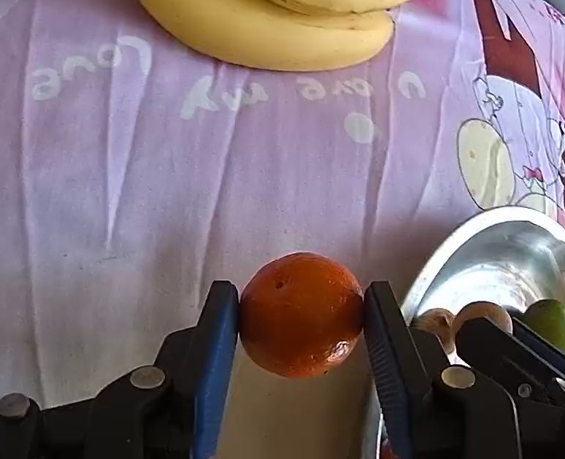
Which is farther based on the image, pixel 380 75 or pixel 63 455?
pixel 380 75

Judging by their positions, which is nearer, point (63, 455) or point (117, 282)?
point (63, 455)

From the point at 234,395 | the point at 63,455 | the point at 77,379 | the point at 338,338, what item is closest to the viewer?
the point at 63,455

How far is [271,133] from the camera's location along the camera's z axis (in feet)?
0.65

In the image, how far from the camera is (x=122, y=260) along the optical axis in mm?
160

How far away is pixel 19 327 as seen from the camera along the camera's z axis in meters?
0.14

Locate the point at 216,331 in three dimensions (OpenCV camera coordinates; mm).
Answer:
(-15, 23, 99)

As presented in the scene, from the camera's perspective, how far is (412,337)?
9.8 centimetres

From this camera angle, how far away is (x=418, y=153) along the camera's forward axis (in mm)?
230

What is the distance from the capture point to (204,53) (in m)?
0.19

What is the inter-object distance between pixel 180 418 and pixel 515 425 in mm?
59

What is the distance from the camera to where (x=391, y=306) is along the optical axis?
107mm

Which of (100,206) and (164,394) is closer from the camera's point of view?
(164,394)

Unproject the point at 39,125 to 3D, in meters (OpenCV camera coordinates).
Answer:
(-0.094, -0.038, 0.151)

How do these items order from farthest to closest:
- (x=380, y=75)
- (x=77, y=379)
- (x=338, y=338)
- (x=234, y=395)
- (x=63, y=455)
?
1. (x=380, y=75)
2. (x=234, y=395)
3. (x=77, y=379)
4. (x=338, y=338)
5. (x=63, y=455)

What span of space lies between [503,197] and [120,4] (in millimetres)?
243

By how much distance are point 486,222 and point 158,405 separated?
0.609 feet

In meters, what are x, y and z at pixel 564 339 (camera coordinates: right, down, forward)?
(0.168, 0.071, 0.226)

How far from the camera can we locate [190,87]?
0.610ft

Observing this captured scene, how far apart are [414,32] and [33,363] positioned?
0.916 ft

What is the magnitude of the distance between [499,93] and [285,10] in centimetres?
19.3

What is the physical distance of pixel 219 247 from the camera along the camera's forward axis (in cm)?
17.8

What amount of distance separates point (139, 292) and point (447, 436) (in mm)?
123
